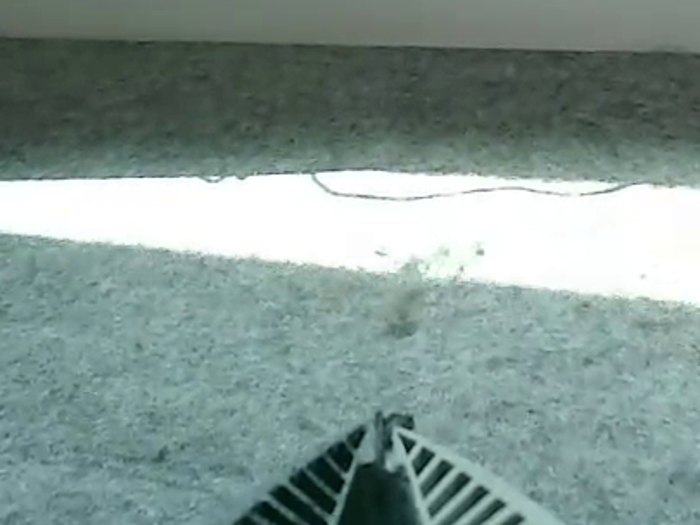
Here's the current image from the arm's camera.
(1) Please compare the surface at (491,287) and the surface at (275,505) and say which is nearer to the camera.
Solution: the surface at (275,505)
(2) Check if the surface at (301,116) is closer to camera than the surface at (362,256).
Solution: no
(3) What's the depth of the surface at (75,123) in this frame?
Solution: around 0.436 meters
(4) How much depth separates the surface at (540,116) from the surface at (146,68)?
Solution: around 0.090 meters
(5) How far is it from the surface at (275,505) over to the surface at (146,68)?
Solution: around 0.413 meters
